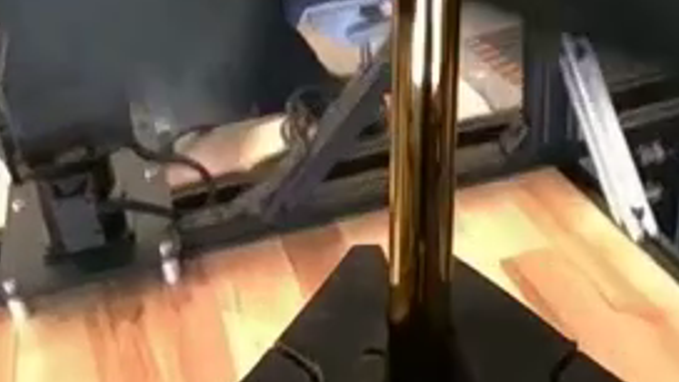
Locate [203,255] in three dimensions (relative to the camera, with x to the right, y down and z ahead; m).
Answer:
(-0.105, 0.049, 0.622)

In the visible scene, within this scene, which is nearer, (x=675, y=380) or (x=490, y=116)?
(x=675, y=380)

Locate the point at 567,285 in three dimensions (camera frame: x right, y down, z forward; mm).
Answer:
(155, 64, 556)

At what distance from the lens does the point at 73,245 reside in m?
0.585

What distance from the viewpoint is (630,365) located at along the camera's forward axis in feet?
1.598

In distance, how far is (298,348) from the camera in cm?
7.5

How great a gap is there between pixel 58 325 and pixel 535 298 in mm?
329

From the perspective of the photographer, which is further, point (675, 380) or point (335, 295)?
point (675, 380)

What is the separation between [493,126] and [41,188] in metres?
0.375

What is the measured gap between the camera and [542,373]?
0.071 m

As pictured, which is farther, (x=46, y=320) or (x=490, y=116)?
(x=490, y=116)

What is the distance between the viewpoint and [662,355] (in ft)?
1.612

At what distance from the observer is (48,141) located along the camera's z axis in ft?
1.773

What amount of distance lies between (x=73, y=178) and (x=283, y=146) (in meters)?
0.224

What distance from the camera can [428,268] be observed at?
3.49 inches

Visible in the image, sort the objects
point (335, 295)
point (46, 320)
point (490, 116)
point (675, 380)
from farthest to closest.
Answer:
1. point (490, 116)
2. point (46, 320)
3. point (675, 380)
4. point (335, 295)

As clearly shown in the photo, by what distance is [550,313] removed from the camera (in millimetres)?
534

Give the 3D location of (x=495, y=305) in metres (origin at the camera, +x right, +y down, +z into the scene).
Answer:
(0.016, 0.012, 0.086)

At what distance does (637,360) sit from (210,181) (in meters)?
0.359

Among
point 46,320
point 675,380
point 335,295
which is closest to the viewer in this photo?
point 335,295

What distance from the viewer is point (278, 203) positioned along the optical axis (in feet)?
2.091

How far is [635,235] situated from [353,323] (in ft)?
1.821

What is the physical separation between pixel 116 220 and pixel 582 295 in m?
0.335
